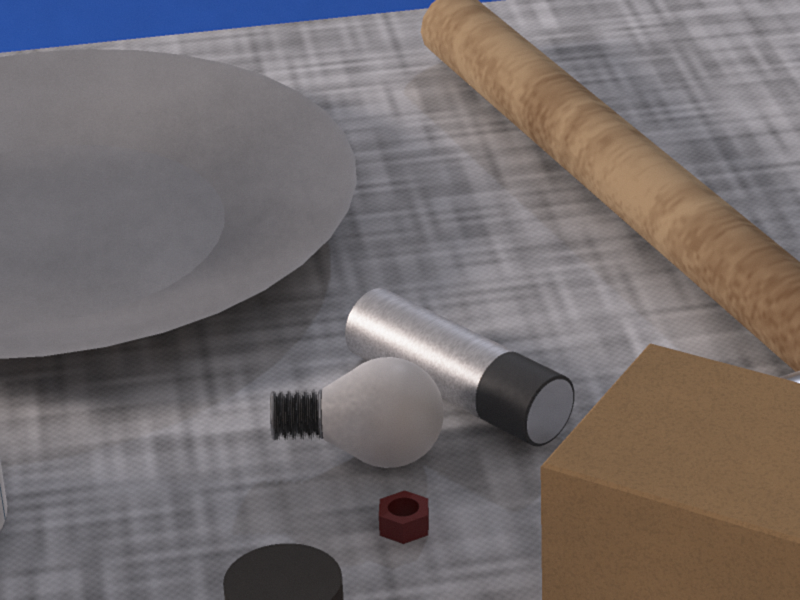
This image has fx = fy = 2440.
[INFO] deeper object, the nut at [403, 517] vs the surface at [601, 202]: surface at [601, 202]
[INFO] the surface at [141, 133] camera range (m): 0.823
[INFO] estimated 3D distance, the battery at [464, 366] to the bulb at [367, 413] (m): 0.039
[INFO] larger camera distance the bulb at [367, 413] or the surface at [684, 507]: bulb at [367, 413]
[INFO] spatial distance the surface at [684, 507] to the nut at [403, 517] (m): 0.119
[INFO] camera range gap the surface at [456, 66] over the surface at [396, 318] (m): 0.156
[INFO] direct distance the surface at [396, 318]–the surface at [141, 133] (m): 0.169
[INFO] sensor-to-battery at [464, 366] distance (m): 0.672
